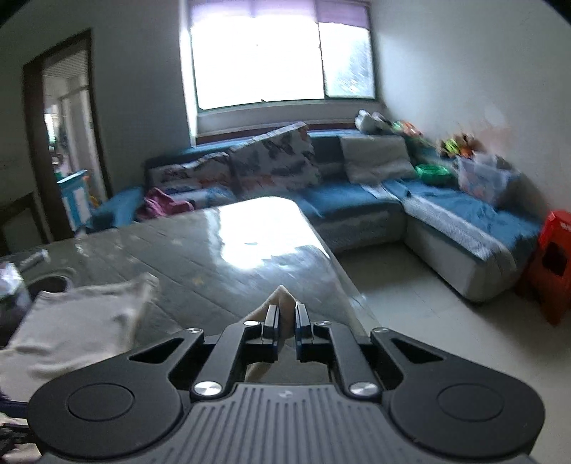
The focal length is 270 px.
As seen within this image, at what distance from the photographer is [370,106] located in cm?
260.2

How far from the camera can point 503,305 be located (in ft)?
3.50

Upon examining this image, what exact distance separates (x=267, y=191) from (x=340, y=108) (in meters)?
1.50

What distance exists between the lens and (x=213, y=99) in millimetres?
2396

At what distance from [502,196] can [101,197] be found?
500.2cm

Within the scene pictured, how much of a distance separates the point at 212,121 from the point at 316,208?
1.61 metres

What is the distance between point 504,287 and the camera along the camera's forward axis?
105.1 cm

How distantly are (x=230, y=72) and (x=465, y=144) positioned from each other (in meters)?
2.33

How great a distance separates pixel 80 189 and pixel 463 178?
13.461 ft

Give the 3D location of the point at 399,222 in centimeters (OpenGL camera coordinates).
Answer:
(73.7, 16.2, -161.1)

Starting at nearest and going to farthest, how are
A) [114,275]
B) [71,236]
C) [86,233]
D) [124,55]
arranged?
[114,275]
[86,233]
[124,55]
[71,236]

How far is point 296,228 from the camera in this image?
52.7cm

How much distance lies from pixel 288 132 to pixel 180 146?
0.86 metres

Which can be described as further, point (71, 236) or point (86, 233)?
point (71, 236)

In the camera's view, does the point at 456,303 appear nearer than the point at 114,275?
No

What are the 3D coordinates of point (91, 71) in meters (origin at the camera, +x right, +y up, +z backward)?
(-1.601, 1.445, -1.356)

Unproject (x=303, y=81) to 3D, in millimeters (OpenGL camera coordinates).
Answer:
(187, 1794, -2475)

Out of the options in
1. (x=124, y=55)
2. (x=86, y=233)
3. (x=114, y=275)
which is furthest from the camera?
(x=124, y=55)

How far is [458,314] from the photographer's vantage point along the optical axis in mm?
1098

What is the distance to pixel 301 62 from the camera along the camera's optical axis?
236.5 cm

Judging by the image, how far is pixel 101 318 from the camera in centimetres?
30.4

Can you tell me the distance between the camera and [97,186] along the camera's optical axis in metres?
3.45

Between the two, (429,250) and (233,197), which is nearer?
(429,250)
